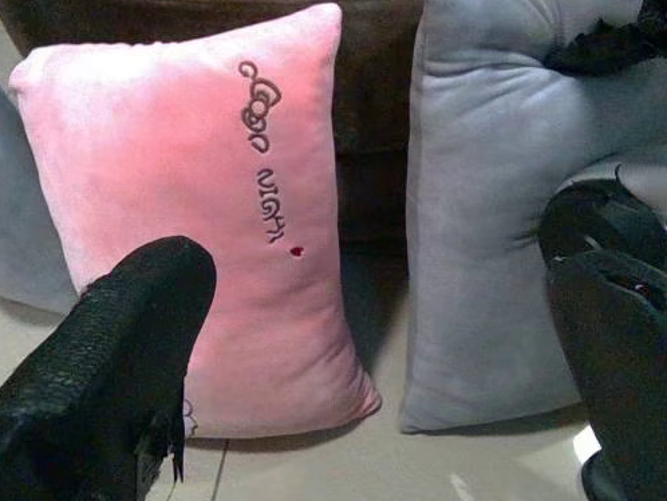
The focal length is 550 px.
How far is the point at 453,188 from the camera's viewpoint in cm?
40.7

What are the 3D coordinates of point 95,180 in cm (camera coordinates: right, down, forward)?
(-17.8, -5.3, 40.8)

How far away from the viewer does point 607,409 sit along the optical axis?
0.277 ft

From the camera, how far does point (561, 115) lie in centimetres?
36.1

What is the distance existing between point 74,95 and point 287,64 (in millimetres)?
161

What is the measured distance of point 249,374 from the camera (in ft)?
1.547

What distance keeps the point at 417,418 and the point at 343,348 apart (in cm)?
11.9

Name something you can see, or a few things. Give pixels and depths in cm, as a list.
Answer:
- pink pillow (208,200): 39.3 cm
- grey pillow (501,215): 40.1 cm

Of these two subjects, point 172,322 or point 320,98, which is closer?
point 172,322

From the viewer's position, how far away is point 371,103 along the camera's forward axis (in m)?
0.467

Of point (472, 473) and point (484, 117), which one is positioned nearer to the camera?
point (484, 117)

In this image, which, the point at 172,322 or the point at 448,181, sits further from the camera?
the point at 448,181

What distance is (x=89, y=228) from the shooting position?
43.0 centimetres

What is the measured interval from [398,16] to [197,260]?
0.361 metres

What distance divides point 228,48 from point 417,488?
43.0 centimetres

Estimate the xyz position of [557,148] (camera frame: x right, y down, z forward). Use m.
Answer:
(0.153, -0.070, 0.370)

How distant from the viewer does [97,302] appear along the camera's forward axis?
0.234 ft

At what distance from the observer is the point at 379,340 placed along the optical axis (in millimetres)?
638
